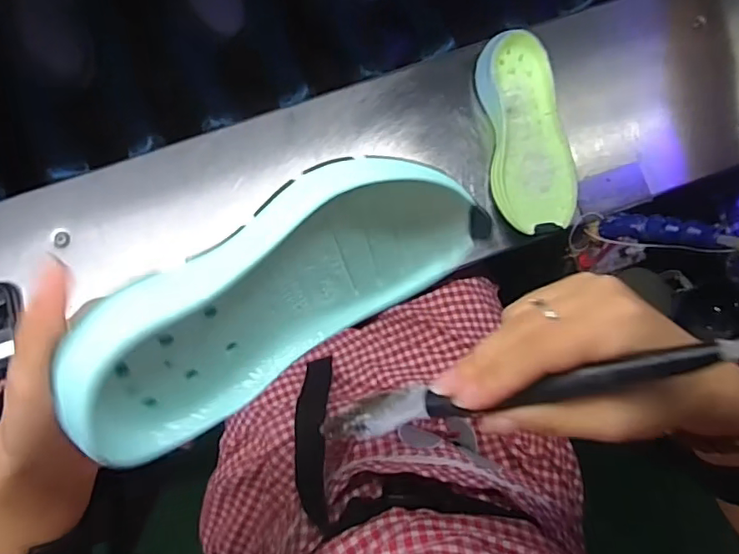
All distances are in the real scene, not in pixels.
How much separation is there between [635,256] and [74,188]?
25.84 inches

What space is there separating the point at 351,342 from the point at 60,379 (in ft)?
1.45

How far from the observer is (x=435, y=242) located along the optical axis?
11.10 inches

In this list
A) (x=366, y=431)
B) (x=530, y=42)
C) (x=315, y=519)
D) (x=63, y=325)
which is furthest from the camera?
(x=530, y=42)

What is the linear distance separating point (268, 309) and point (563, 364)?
12.9 centimetres

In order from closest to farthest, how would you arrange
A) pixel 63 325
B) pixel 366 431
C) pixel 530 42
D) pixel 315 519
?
pixel 63 325, pixel 366 431, pixel 315 519, pixel 530 42

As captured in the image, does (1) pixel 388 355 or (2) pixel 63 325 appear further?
(1) pixel 388 355

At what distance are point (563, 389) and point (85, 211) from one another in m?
0.55

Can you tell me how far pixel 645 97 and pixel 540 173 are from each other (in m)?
0.19

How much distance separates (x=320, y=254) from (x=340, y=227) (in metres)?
0.02

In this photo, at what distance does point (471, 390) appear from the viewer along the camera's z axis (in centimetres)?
23.0

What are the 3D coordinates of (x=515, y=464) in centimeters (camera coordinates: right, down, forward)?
(14.3, 18.5, 53.1)

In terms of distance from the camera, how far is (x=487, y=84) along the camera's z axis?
1.950 ft

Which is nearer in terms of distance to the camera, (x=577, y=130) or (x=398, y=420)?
(x=398, y=420)

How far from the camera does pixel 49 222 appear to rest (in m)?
0.58

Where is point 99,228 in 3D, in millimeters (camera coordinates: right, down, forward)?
(-292, -53, 584)

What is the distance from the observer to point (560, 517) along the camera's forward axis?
0.48 metres

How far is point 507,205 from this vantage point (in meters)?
0.58

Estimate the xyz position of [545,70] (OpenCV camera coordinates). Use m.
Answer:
(0.194, -0.227, 0.592)

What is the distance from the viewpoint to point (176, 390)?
0.24 meters

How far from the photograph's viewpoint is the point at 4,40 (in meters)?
0.61

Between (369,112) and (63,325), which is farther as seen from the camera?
(369,112)

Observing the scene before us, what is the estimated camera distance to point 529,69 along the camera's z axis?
601 mm
